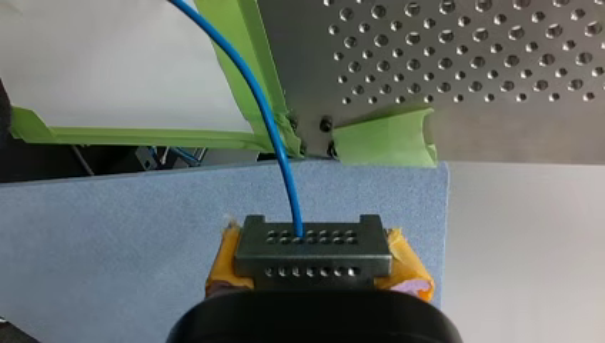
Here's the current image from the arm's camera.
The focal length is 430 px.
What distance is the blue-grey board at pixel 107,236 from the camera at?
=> Approximately 0.483 m.
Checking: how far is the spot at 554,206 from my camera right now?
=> Approximately 0.632 m.
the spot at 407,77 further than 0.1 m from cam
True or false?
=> True.
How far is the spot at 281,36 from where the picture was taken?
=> Approximately 0.298 m.
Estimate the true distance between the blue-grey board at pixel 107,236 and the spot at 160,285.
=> Approximately 0.102 m.
